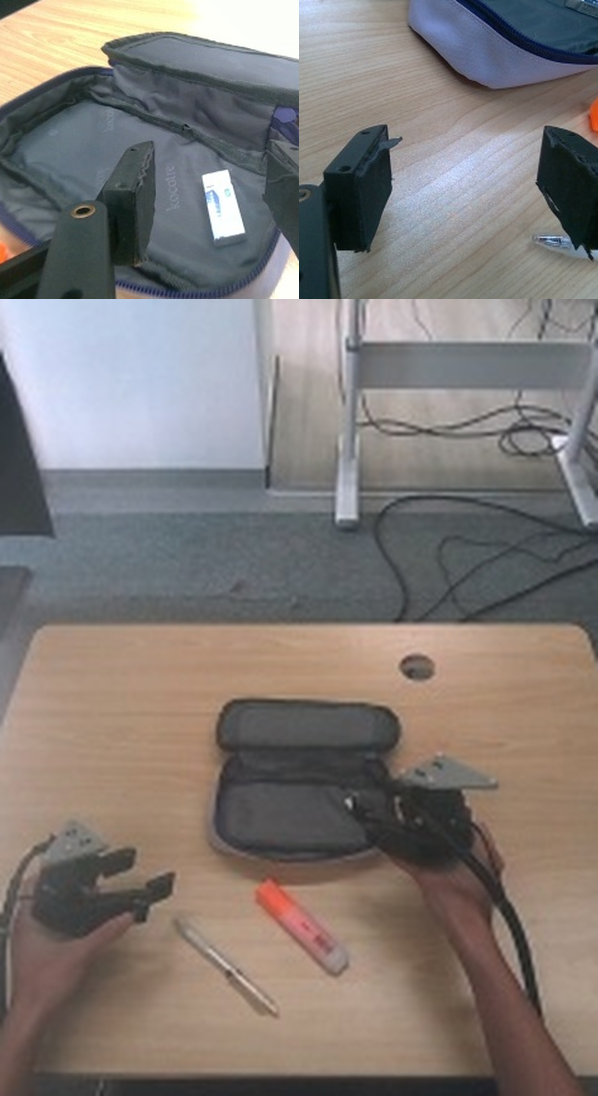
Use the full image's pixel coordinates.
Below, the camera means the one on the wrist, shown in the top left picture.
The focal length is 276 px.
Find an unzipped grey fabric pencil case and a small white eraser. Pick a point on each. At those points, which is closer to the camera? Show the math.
Unzipped grey fabric pencil case: pixel (79, 152), depth: about 20.8 cm
Small white eraser: pixel (223, 208), depth: about 15.5 cm
Comparison: 15.5 < 20.8
Closer: small white eraser
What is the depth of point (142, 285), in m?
0.116
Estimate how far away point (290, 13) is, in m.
0.341
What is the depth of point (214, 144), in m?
0.198
